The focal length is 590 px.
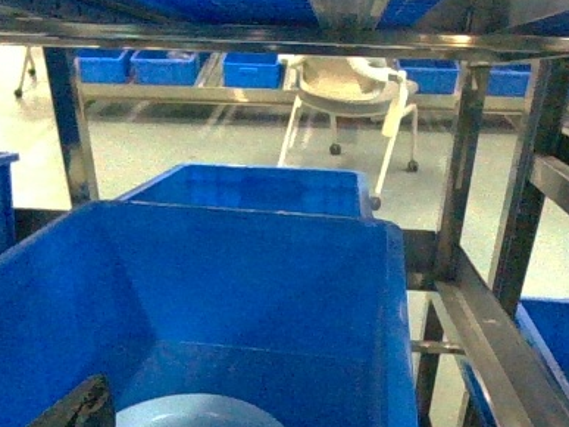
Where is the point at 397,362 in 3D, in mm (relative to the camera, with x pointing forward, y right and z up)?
(340, 66, -88)

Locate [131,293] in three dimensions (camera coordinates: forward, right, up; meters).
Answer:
(0.645, -0.168, -0.088)

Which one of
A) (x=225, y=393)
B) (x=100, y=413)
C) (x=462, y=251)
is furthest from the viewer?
(x=462, y=251)

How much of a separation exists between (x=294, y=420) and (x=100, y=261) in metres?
0.261

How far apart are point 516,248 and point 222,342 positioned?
1.825 feet

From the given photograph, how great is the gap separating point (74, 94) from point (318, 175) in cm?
43.3

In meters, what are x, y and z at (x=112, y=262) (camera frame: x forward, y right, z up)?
(0.630, -0.183, -0.053)

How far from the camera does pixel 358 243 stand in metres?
0.589

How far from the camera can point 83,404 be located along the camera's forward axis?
3.40 inches

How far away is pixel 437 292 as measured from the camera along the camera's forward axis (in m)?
0.947

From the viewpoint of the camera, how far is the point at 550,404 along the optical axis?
0.560m

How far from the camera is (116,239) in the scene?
627 mm

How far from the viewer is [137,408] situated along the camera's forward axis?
1.691 ft

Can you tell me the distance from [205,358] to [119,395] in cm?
9.9

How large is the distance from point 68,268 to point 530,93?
0.707 meters

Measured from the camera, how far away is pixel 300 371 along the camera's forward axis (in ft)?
1.991

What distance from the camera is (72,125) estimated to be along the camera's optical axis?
1030 mm

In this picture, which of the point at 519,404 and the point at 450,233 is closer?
the point at 519,404

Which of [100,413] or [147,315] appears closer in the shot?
[100,413]

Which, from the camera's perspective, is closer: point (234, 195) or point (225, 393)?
point (225, 393)

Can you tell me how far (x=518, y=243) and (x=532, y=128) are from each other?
0.190 metres

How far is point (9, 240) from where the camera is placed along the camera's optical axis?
1.093 meters

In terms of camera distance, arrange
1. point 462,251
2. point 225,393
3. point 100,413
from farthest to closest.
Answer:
point 462,251 → point 225,393 → point 100,413
